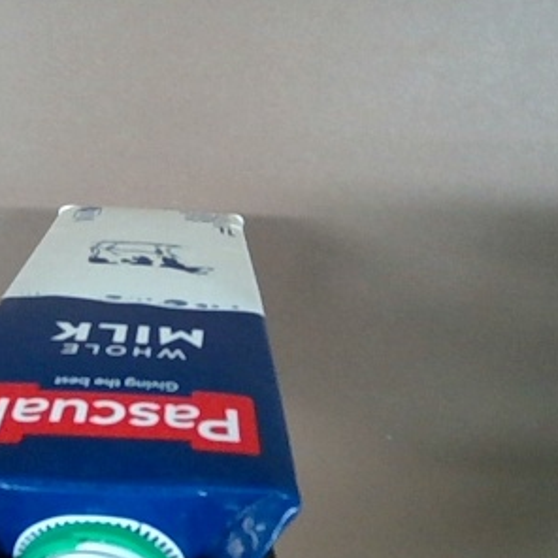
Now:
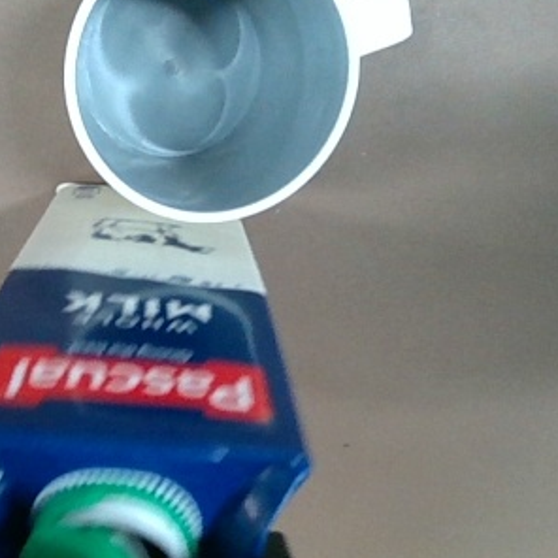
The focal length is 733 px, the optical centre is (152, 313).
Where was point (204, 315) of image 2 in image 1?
moved
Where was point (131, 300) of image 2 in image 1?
moved
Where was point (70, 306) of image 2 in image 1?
moved
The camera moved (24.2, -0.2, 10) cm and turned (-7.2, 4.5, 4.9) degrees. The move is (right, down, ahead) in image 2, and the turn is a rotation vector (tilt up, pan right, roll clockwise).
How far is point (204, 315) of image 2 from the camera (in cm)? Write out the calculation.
In image 1: it moved, so can't triangulate
Depth ≈ 16.5 cm
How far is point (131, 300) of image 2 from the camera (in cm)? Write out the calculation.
In image 1: it moved, so can't triangulate
Depth ≈ 17.1 cm
